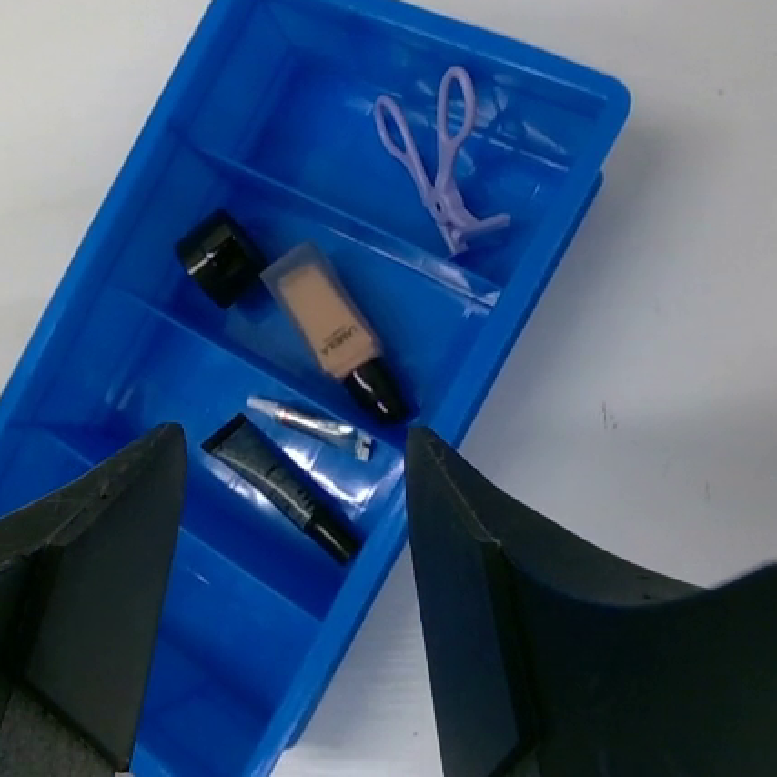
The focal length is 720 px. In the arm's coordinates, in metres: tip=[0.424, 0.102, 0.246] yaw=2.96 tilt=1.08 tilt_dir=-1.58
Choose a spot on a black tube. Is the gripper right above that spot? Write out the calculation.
Black tube: pixel (270, 479)
Going straight down, the gripper lands at: (451, 464)
Gap right in the image ≈ -0.088 m
Gap up in the image ≈ -0.007 m
Image right, in the arm's axes = (cos(yaw), sin(yaw)) = (cos(2.96), sin(2.96)) = (-0.984, 0.181)
Image up, in the arm's axes = (-sin(yaw), cos(yaw)) = (-0.181, -0.984)
Move = gap right * image right + gap up * image up = -0.088 * (-0.984, 0.181) + (-0.007) * (-0.181, -0.984) = (0.088, -0.009) m
Target = tip + move = (0.424, 0.102) + (0.088, -0.009) = (0.512, 0.093) m
Length of the move = sqrt(0.088^2 + (-0.009)^2) = 0.088 m
Lined up (within 0.02 m)? 0.088 >= 0.02, so no
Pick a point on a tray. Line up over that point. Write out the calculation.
Tray: pixel (104, 410)
Going straight down, the gripper lands at: (451, 464)
Gap right in the image ≈ -0.193 m
Gap up in the image ≈ 0.031 m
Image right, in the arm's axes = (cos(yaw), sin(yaw)) = (cos(2.96), sin(2.96)) = (-0.984, 0.181)
Image up, in the arm's axes = (-sin(yaw), cos(yaw)) = (-0.181, -0.984)
Move = gap right * image right + gap up * image up = -0.193 * (-0.984, 0.181) + 0.031 * (-0.181, -0.984) = (0.184, -0.065) m
Target = tip + move = (0.424, 0.102) + (0.184, -0.065) = (0.608, 0.037) m
Length of the move = sqrt(0.184^2 + (-0.065)^2) = 0.195 m
Lined up before moving (within 0.02 m)? 0.195 >= 0.02, so no
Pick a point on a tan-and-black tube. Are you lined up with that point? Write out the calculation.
Tan-and-black tube: pixel (332, 330)
Going straight down, the gripper lands at: (451, 464)
Gap right in the image ≈ -0.050 m
Gap up in the image ≈ 0.064 m
Image right, in the arm's axes = (cos(yaw), sin(yaw)) = (cos(2.96), sin(2.96)) = (-0.984, 0.181)
Image up, in the arm's axes = (-sin(yaw), cos(yaw)) = (-0.181, -0.984)
Move = gap right * image right + gap up * image up = -0.050 * (-0.984, 0.181) + 0.064 * (-0.181, -0.984) = (0.038, -0.072) m
Target = tip + move = (0.424, 0.102) + (0.038, -0.072) = (0.462, 0.030) m
Length of the move = sqrt(0.038^2 + (-0.072)^2) = 0.081 m
Lined up (within 0.02 m)? 0.081 >= 0.02, so no
